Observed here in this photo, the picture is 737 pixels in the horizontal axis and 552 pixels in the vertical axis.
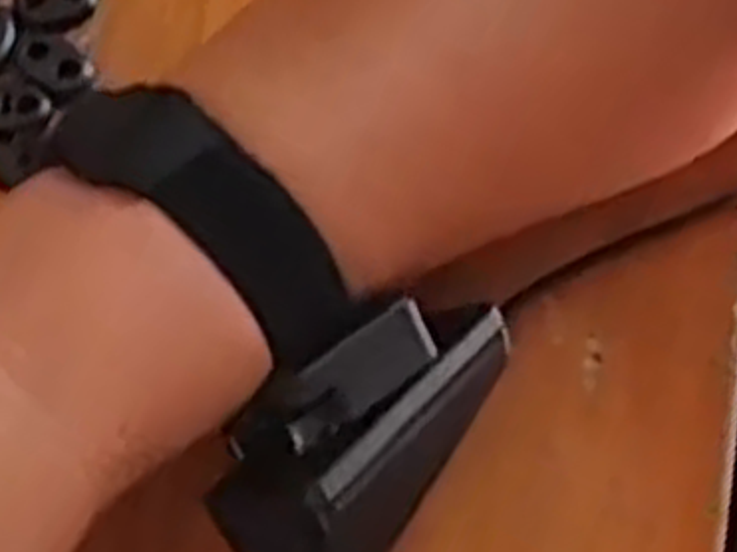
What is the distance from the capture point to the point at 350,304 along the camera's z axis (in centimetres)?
27.7

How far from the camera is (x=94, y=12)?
365 mm

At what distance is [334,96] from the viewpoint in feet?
0.868

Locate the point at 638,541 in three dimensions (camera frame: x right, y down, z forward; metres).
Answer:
(0.060, 0.059, 0.324)

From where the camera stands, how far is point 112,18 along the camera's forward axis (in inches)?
14.33

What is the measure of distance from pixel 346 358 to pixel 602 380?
9.0 centimetres

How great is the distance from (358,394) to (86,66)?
136 millimetres

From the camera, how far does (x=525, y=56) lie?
0.910ft

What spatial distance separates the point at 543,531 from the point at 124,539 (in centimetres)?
9.3

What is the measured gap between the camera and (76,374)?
24.0cm

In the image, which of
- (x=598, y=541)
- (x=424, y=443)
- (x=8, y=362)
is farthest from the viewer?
(x=598, y=541)

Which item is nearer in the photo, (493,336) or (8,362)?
(8,362)

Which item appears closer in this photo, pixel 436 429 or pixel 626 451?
pixel 436 429

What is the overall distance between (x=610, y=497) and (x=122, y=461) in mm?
130

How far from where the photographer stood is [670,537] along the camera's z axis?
1.069 ft

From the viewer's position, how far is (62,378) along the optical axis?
0.785ft

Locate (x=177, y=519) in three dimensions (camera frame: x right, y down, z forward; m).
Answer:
(-0.042, 0.053, 0.305)

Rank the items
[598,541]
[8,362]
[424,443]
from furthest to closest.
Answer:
[598,541]
[424,443]
[8,362]

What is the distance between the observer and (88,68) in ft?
1.166

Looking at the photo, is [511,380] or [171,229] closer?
[171,229]

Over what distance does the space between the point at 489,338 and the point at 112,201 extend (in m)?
0.090

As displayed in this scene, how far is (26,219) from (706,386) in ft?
0.564

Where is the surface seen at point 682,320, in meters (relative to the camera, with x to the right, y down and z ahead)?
(0.074, 0.011, 0.347)
